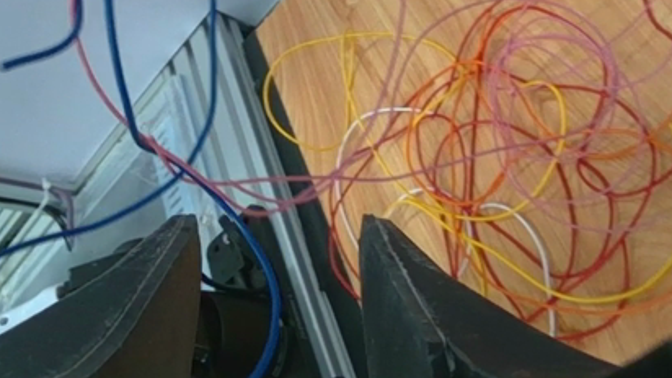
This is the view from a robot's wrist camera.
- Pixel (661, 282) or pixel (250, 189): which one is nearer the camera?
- Between pixel (661, 282) and pixel (250, 189), the one that comes first in depth is pixel (661, 282).
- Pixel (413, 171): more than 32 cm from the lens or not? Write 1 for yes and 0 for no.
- 1
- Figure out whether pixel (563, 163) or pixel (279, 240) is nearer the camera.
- Looking at pixel (279, 240) and pixel (563, 163), the camera sits closer to pixel (563, 163).
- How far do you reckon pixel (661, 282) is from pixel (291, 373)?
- In the real scene, pixel (661, 282) and pixel (291, 373) are separated by 24.2 cm, point to point.
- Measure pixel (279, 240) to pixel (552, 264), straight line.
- The segment joining pixel (279, 240) and pixel (552, 264) has a length of 21.4 cm.
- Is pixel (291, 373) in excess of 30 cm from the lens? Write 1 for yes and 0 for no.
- 1
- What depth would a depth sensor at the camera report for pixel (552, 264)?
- Pixel (552, 264) sits 37.1 cm from the camera.
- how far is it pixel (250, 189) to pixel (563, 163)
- A straight line from pixel (250, 189) to pixel (563, 163) would be 26.0 cm long.
